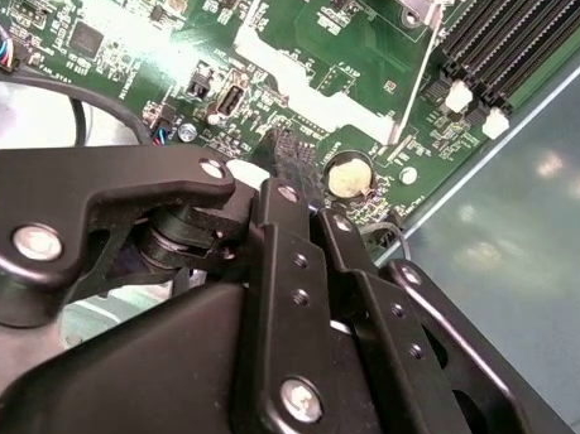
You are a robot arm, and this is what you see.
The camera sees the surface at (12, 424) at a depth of 52 mm.
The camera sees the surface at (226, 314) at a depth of 85 mm.
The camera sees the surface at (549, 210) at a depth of 206 mm.
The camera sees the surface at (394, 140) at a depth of 228 mm.
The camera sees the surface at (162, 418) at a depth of 61 mm.
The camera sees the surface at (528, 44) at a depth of 205 mm.
